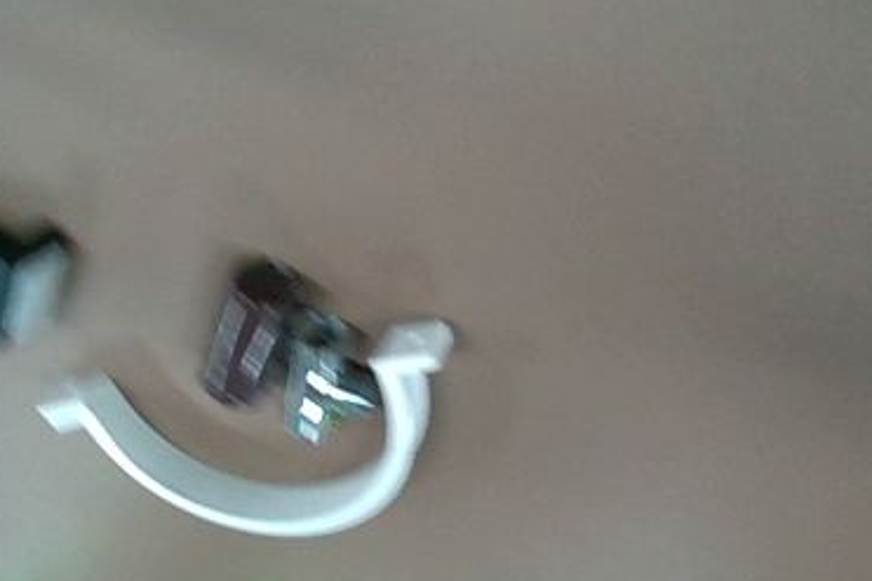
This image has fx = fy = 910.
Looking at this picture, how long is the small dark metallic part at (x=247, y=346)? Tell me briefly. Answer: Estimated 6.5 centimetres.
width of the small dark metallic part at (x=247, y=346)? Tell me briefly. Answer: About 2.8 centimetres.
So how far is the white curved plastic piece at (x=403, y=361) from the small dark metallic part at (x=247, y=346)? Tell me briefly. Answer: 6.5 centimetres or so.
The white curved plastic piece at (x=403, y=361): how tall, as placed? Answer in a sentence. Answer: Its top is 2.3 centimetres up.
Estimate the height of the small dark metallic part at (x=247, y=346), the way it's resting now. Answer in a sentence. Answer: It's 2.6 centimetres tall.
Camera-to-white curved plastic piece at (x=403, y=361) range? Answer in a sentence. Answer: That's 36.7 centimetres.
